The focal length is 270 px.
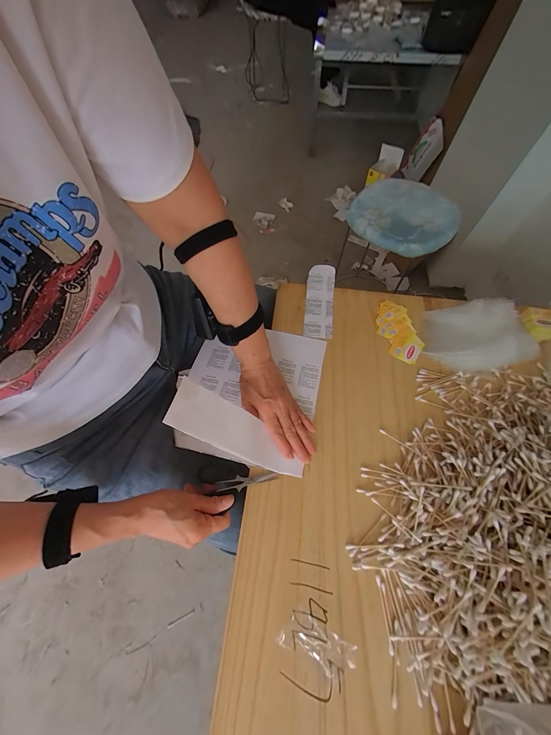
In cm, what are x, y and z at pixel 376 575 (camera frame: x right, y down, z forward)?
(12.3, 25.5, 32.9)

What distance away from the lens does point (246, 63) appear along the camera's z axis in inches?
70.44

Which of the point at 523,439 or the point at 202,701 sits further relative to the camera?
the point at 202,701

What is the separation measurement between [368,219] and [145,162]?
67.9cm

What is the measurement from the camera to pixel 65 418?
32.4 cm

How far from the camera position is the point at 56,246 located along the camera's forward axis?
20.0 cm

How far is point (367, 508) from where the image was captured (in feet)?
1.192

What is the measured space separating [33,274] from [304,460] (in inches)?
13.99

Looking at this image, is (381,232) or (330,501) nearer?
(330,501)

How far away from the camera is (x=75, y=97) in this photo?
164 millimetres

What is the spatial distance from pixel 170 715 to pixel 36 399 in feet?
2.682

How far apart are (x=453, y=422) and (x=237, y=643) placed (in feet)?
1.315

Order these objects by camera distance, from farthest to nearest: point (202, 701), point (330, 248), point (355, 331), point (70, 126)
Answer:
point (330, 248) > point (202, 701) > point (355, 331) > point (70, 126)

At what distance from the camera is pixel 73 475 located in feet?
1.222

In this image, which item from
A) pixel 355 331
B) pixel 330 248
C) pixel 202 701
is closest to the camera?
pixel 355 331

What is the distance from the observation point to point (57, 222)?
0.190 meters

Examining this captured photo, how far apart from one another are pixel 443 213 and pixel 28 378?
917 millimetres

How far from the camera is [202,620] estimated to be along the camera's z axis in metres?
0.682

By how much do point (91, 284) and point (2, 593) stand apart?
3.109 feet

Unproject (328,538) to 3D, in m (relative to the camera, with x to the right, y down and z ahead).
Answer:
(0.069, 0.222, 0.349)

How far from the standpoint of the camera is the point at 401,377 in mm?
449

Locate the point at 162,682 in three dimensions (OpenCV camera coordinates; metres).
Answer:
(-0.266, 0.742, 0.633)
